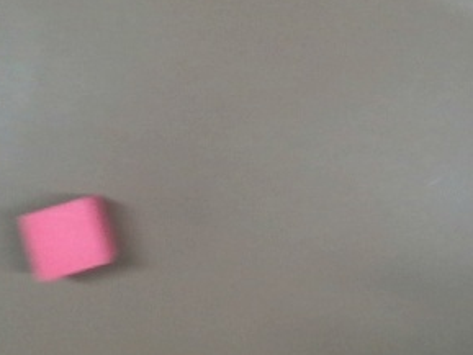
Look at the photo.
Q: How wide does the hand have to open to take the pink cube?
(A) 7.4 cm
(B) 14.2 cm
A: A
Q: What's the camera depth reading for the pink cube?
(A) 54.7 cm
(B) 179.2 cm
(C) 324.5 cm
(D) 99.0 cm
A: A
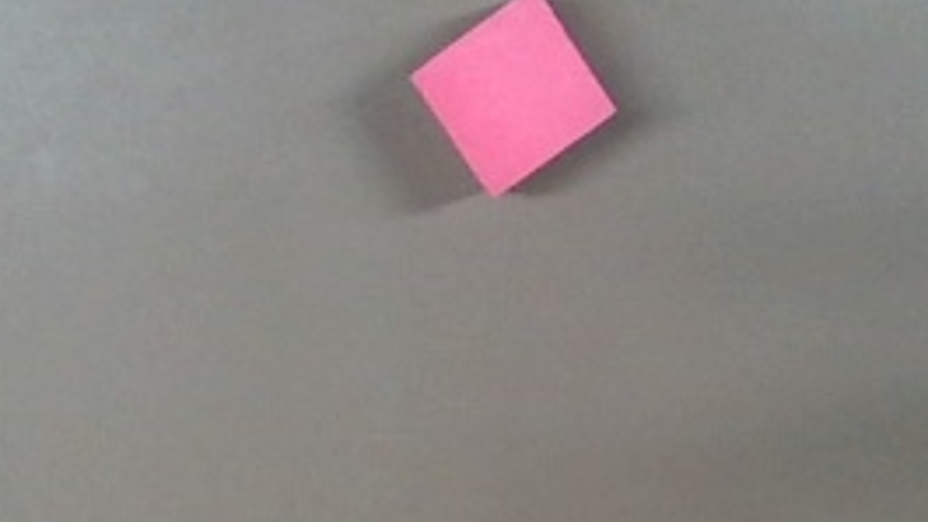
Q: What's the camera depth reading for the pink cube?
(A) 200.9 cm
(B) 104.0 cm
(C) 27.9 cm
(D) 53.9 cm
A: D
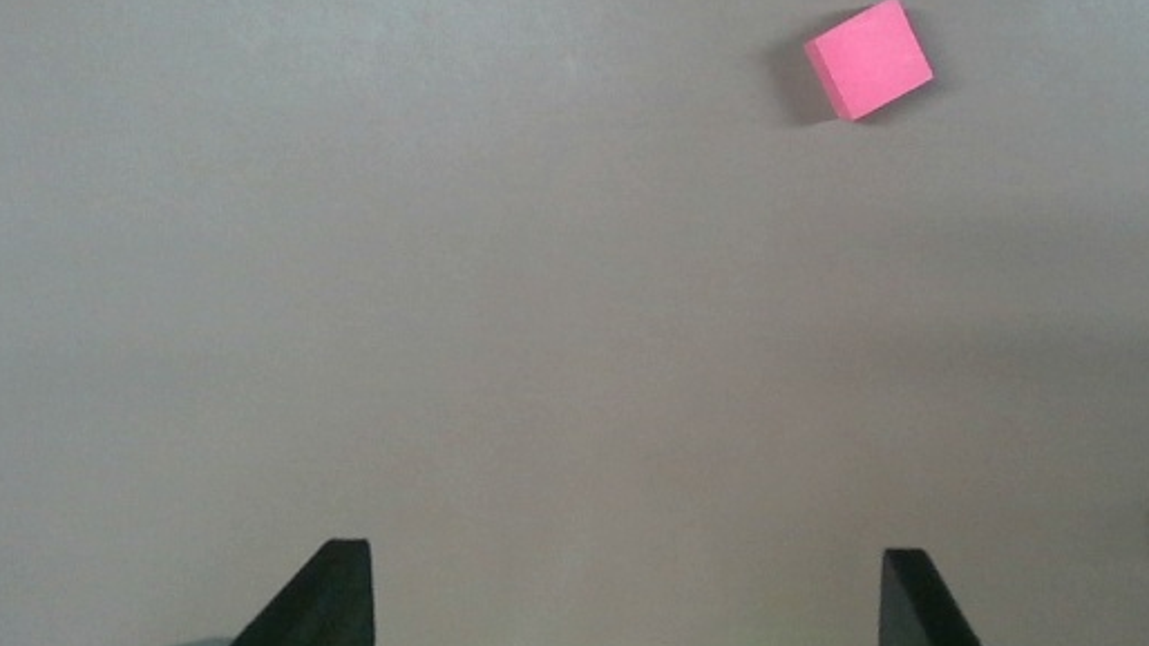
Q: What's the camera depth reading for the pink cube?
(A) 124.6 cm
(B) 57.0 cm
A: B
